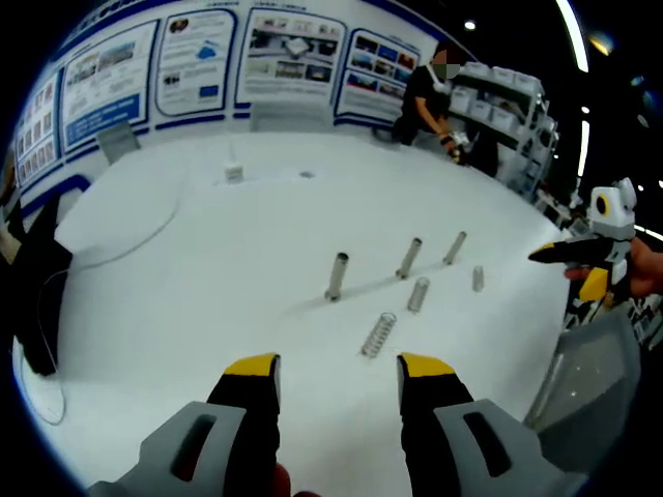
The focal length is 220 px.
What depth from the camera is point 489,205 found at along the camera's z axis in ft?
2.197

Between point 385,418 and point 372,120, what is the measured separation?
2685 mm

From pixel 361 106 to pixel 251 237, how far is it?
2.396 meters

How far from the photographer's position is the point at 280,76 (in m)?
1.482

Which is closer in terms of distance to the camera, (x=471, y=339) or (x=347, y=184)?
(x=471, y=339)

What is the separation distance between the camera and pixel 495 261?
1.192 feet

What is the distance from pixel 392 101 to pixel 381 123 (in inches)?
12.57

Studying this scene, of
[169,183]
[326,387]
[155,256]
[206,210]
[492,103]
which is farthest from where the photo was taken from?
[492,103]

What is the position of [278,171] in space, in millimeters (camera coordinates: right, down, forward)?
(-136, -196, 487)

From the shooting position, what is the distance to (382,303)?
0.241 m

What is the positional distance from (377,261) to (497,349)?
208 millimetres

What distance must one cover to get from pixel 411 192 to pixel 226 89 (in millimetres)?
1910

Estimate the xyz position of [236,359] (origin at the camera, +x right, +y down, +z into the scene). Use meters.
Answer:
(-0.085, 0.092, 0.162)

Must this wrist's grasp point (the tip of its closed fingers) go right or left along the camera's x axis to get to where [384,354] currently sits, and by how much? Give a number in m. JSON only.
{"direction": "right", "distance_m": 0.044}

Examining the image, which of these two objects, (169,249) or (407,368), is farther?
(169,249)

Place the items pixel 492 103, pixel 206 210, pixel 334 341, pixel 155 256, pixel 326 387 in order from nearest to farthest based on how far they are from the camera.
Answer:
pixel 326 387, pixel 334 341, pixel 155 256, pixel 206 210, pixel 492 103

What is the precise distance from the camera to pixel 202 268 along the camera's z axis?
22.9 centimetres

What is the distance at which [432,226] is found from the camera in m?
0.413

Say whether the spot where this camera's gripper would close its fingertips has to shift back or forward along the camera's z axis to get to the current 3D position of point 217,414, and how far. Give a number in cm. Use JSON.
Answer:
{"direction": "back", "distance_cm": 6.5}

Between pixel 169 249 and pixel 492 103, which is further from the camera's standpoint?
pixel 492 103

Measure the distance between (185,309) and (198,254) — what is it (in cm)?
8.6

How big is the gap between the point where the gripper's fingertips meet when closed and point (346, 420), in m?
0.078

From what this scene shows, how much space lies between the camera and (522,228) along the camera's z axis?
1.973 feet

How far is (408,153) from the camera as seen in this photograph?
1.029 metres

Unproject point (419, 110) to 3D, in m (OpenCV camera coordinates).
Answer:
(0.537, -0.916, 1.115)

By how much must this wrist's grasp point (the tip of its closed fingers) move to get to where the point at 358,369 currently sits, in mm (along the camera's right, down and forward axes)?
(18, 45, 61)

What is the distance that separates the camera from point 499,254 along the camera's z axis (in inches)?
15.46
